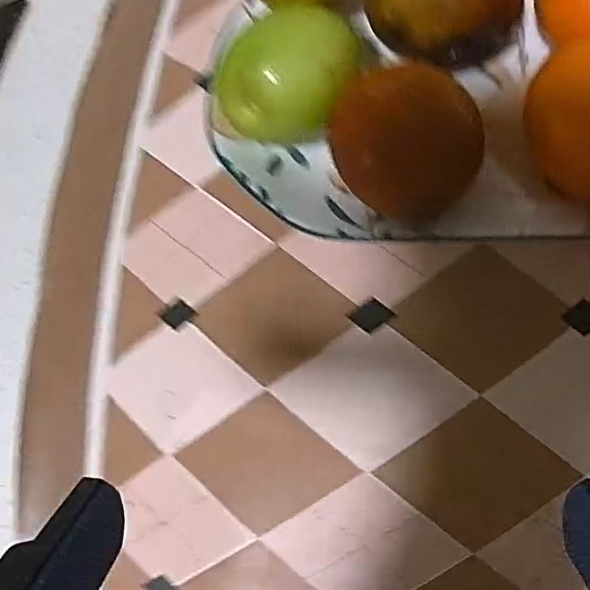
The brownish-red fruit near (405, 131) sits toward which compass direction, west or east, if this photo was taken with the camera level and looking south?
west
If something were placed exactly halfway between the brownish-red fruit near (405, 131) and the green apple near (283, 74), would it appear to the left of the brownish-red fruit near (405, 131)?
yes
